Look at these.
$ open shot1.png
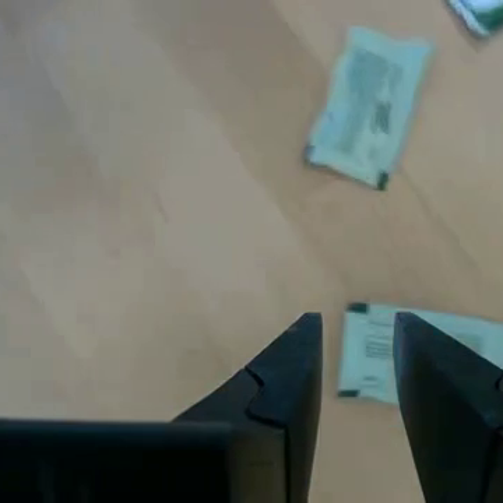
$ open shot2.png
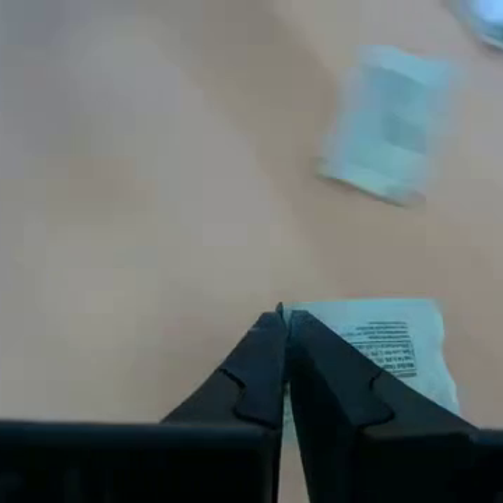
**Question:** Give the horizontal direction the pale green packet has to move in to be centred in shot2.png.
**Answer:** Left.

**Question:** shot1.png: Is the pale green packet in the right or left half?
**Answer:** Right.

